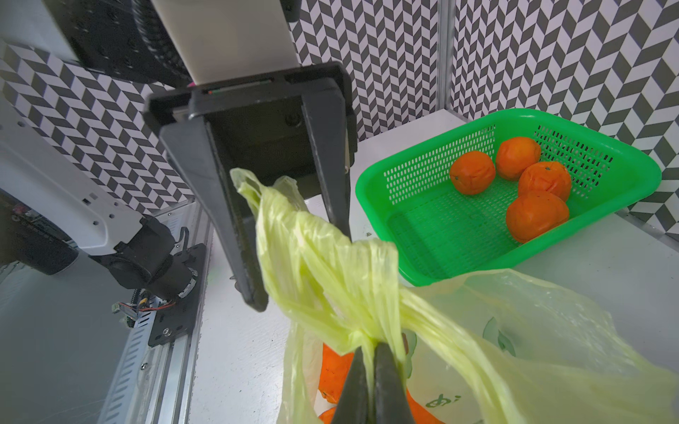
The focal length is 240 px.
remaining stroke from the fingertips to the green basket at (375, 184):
0.368 m.
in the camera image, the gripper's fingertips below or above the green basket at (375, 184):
Below.
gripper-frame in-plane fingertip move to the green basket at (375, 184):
0.033 m to the right; 0.053 m down.
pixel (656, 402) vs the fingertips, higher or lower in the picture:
Lower.
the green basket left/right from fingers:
0.033 m to the right.
